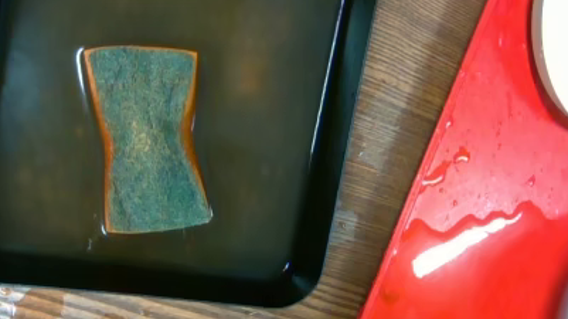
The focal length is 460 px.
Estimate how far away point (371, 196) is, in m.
0.30
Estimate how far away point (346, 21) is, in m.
0.27
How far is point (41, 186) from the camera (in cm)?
23.6
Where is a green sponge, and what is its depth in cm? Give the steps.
Pixel: (139, 75)
Edges: (139, 47), (157, 230)
Size in pixels = √((157 − 139)² + (230 − 47)²) = 184 px
True size ≈ 9.0 cm
Depth = focal length × true size / size in pixels = 460 × 9.0 / 184 = 22.5 cm
